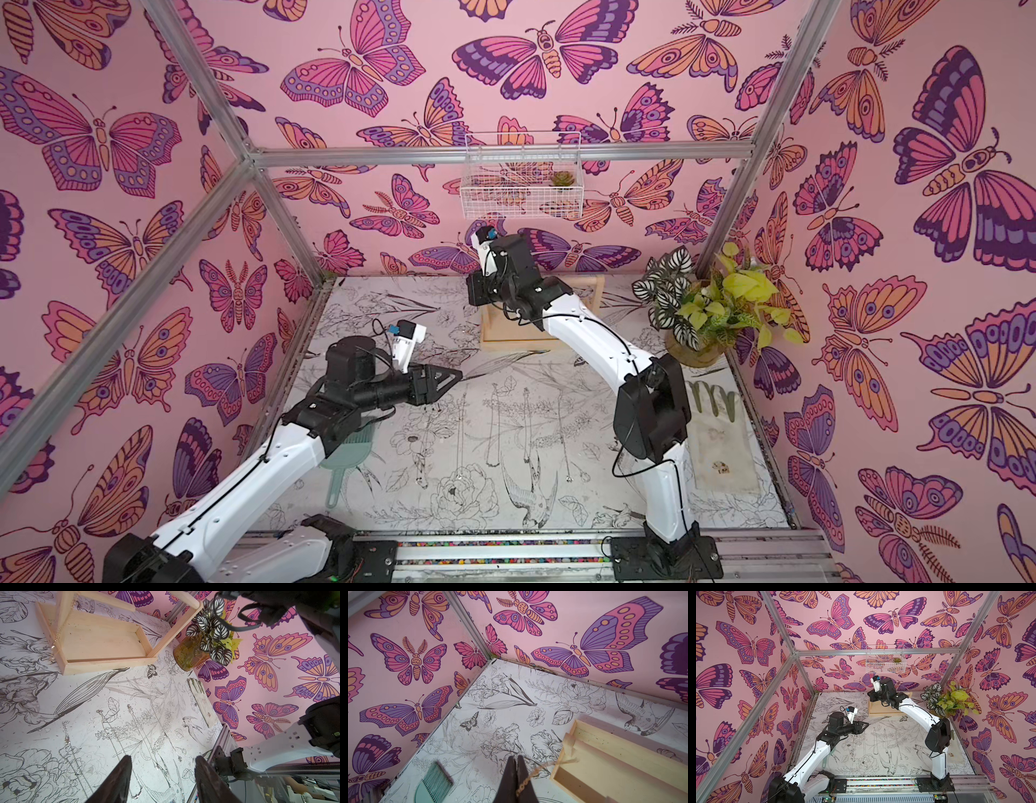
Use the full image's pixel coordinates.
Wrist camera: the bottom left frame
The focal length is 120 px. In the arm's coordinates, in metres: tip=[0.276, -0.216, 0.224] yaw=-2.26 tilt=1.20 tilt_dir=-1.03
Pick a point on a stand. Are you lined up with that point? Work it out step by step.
Stand: pixel (103, 640)
Spot straight below the gripper: (92, 774)
Error right in the image ~ -0.074 m, ignoring height (the point only appears right of the landing spot because of the viewpoint)
Error up in the image ~ 0.328 m
Image right, in the arm's axes = (cos(yaw), sin(yaw)) = (cos(-2.26), sin(-2.26)) = (-0.636, -0.772)
Image up, in the arm's axes = (-sin(yaw), cos(yaw)) = (0.772, -0.636)
Move = error right * image right + error up * image up = -0.074 * (-0.636, -0.772) + 0.328 * (0.772, -0.636) = (0.300, -0.151) m
Goal = tip + move = (0.276, -0.216) + (0.300, -0.151) = (0.576, -0.367) m
Length of the move = sqrt(0.300**2 + (-0.151)**2) = 0.336 m
Lined up (within 0.02 m)? 0.336 >= 0.02, so no
